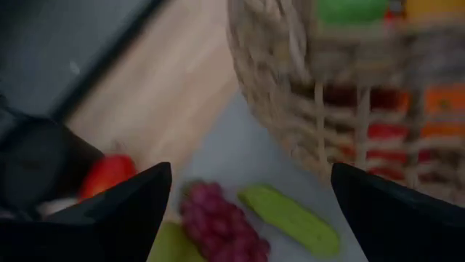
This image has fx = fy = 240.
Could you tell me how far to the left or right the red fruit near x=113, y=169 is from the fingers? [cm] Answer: 17.1 centimeters to the left
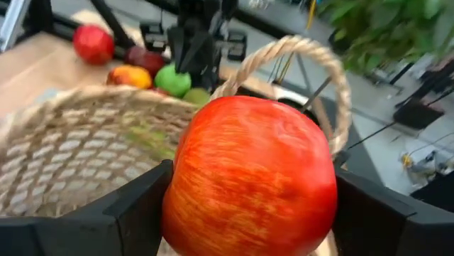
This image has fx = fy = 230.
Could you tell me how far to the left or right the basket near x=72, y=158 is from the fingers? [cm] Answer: 20.5 centimeters to the left
